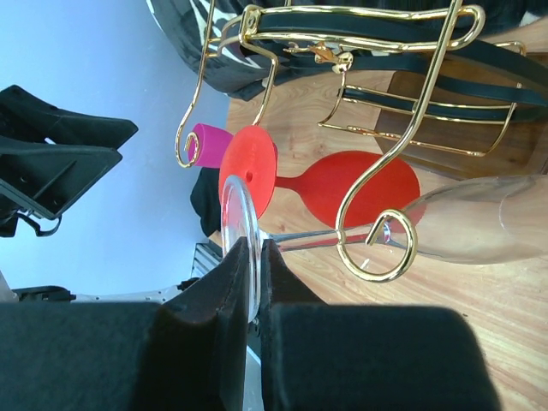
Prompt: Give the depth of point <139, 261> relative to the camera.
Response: Roughly 93.1 centimetres.

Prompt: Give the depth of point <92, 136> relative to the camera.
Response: Roughly 31.8 centimetres.

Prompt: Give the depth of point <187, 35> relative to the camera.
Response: Roughly 58.0 centimetres.

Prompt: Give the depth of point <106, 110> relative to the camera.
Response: Roughly 81.4 centimetres.

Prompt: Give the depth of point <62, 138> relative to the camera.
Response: Roughly 32.0 centimetres.

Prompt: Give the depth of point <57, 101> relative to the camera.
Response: Roughly 75.6 centimetres.

